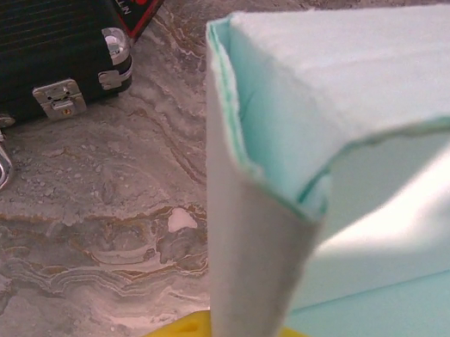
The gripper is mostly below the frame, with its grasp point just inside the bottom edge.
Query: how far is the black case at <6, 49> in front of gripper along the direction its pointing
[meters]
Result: 0.140 meters
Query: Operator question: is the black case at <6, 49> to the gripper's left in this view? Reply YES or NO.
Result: YES
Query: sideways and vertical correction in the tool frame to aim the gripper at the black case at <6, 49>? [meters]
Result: 0.125 meters left / 0.071 meters up
